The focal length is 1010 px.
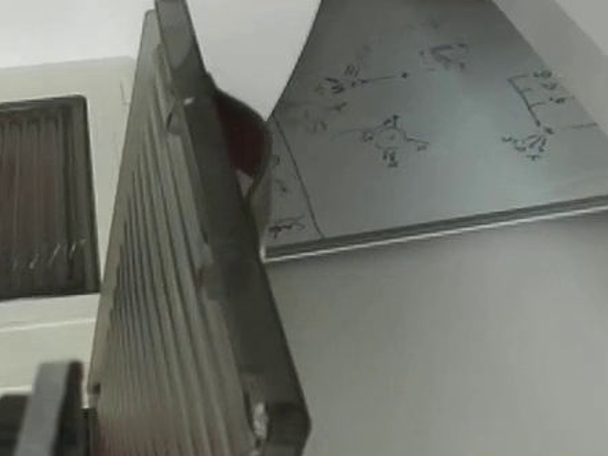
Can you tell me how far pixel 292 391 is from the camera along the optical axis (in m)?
0.18

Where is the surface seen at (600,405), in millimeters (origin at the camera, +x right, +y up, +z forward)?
(246, -151, 884)

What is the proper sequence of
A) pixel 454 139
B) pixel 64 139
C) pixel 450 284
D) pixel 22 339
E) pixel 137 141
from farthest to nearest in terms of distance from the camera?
1. pixel 454 139
2. pixel 450 284
3. pixel 64 139
4. pixel 22 339
5. pixel 137 141

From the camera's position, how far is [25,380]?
426mm

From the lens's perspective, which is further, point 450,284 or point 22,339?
point 450,284

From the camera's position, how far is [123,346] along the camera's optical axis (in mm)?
335

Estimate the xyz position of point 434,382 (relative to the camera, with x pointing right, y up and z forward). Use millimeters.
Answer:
(112, -135, 895)

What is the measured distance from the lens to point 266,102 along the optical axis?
726 mm

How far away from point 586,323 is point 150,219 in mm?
735

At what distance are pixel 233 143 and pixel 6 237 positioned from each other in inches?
11.05

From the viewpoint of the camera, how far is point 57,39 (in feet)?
2.20

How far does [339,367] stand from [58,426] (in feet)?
2.57

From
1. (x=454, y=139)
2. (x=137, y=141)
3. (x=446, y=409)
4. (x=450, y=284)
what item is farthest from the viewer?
(x=454, y=139)

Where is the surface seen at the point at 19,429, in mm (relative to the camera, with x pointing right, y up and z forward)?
(-38, -27, 133)

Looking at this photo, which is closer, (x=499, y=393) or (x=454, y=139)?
(x=499, y=393)

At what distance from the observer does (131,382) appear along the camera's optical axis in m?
0.32

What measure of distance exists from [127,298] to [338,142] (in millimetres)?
830

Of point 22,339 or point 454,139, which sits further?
point 454,139

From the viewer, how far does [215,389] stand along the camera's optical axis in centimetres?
20.3

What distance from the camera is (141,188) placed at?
327 millimetres

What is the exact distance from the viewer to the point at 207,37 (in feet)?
2.26

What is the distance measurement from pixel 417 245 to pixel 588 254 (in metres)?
0.17

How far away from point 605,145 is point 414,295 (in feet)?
0.98
